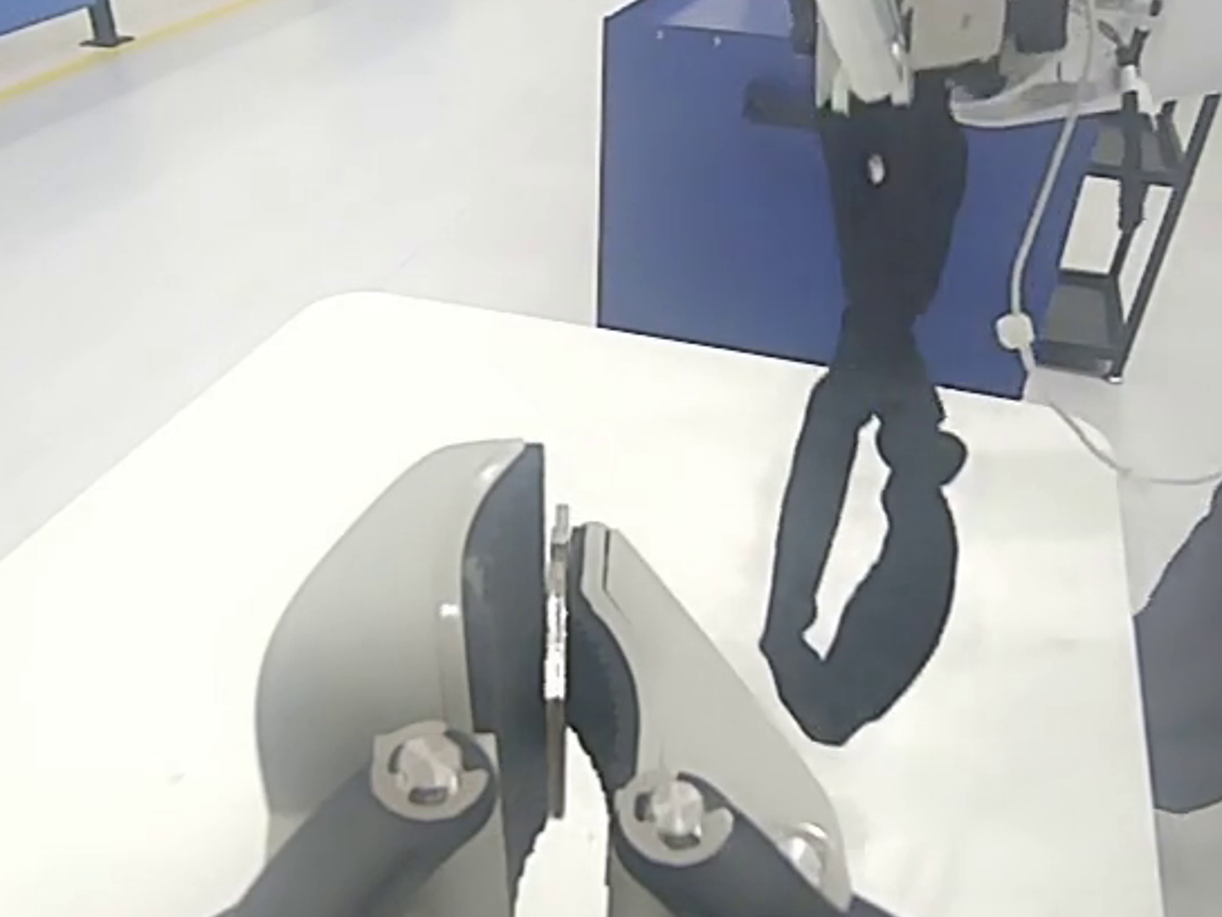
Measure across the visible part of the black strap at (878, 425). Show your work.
Actual span ≈ 21.7 cm
Opposite edges: (843, 740), (917, 83)
Span in pixels = √((917 − 843)² + (740 − 83)²) = 661 px
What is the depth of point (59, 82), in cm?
354.1
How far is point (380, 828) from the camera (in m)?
0.08
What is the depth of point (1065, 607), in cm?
57.5
